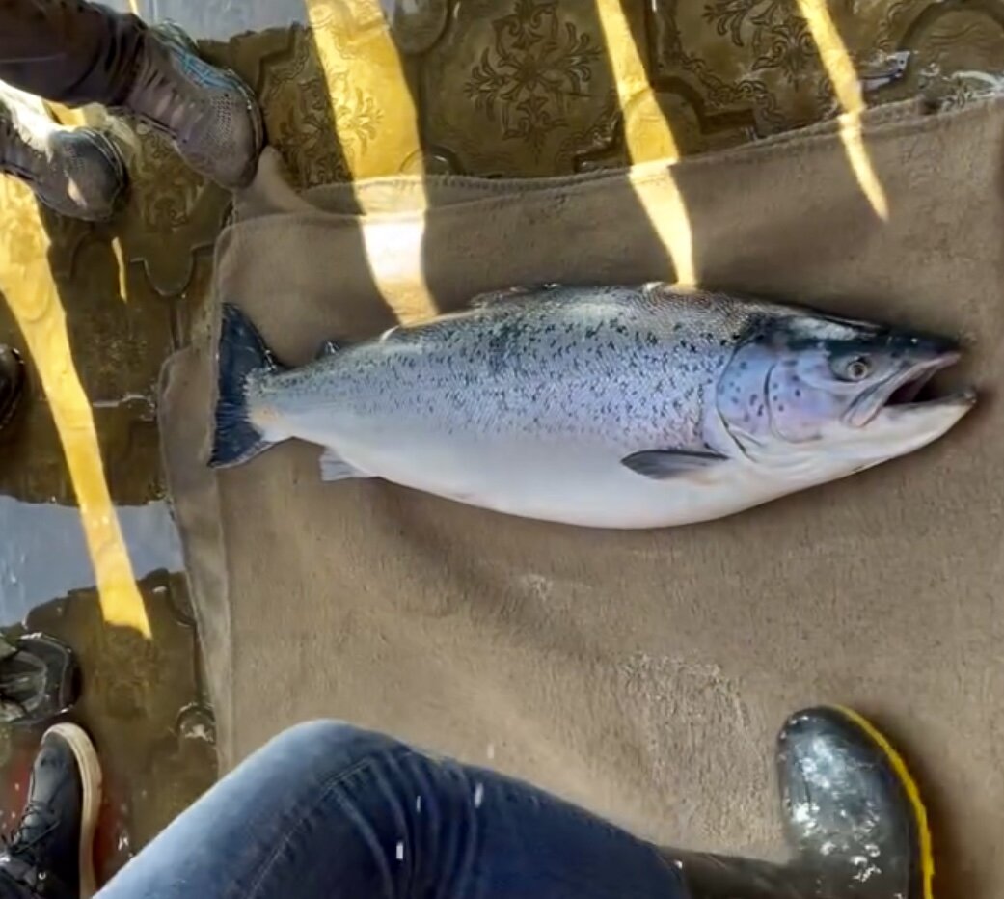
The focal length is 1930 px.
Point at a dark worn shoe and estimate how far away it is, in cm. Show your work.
Location: (197, 108)
Opposite edges: (147, 40), (253, 177)
Size in pixels = √((253 − 147)² + (177 − 40)²) = 173 px
Real size ≈ 21.1 cm
Depth = focal length × real size / size in pixels = 1930 × 21.1 / 173 = 235.4 cm
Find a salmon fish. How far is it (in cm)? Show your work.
Location: (595, 404)
Opposite edges: (216, 410), (975, 397)
Size in pixels = √((975 − 216)² + (410 − 397)²) = 759 px
Real size ≈ 78.5 cm
Depth = focal length × real size / size in pixels = 1930 × 78.5 / 759 = 199.6 cm
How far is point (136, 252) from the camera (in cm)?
257.2
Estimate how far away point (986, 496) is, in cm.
191.4
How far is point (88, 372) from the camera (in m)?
2.659
